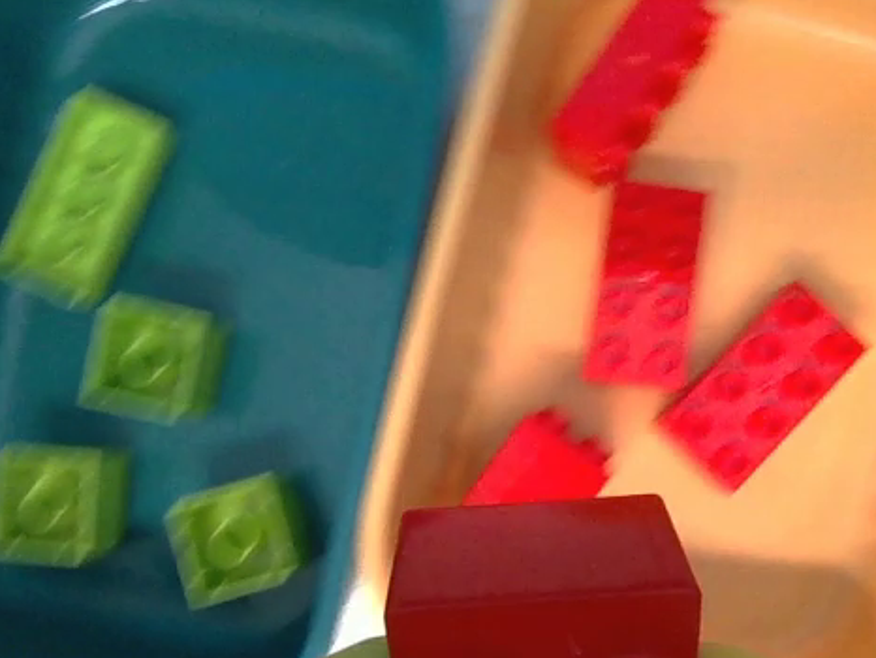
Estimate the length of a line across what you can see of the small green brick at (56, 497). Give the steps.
True size ≈ 3.7 cm
Opposite edges: (52, 564), (60, 446)
Size in pixels = sqrt((60 - 52)^2 + (564 - 446)^2) = 118 px
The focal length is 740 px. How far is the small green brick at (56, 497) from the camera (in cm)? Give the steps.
Depth = focal length * true size / size in pixels = 740 * 3.7 / 118 = 23.2 cm
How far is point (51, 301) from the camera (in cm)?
25.2
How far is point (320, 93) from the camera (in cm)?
25.2
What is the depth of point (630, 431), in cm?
24.7
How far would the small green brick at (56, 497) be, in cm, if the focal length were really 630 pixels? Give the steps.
Depth = focal length * true size / size in pixels = 630 * 3.7 / 118 = 19.8 cm
